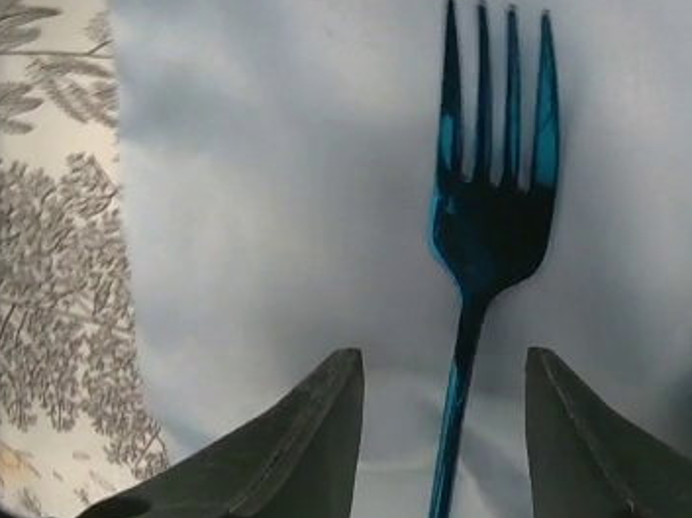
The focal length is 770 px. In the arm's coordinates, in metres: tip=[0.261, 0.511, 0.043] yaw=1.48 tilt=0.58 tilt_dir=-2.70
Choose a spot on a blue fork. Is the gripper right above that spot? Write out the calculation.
Blue fork: pixel (491, 216)
Where the gripper would land: (463, 338)
Gap right in the picture ≈ 0.006 m
Gap up in the picture ≈ 0.028 m
Picture right, in the arm's axes = (cos(yaw), sin(yaw)) = (cos(1.48), sin(1.48)) = (0.091, 0.996)
Picture up, in the arm's axes = (-sin(yaw), cos(yaw)) = (-0.996, 0.091)
Move = gap right * picture right + gap up * picture up = 0.006 * (0.091, 0.996) + 0.028 * (-0.996, 0.091) = (-0.027, 0.009) m
Target = tip + move = (0.261, 0.511) + (-0.027, 0.009) = (0.234, 0.520) m
Length of the move = sqrt((-0.027)^2 + 0.009^2) = 0.028 m
Lined up (within 0.02 m)? 0.028 >= 0.02, so no
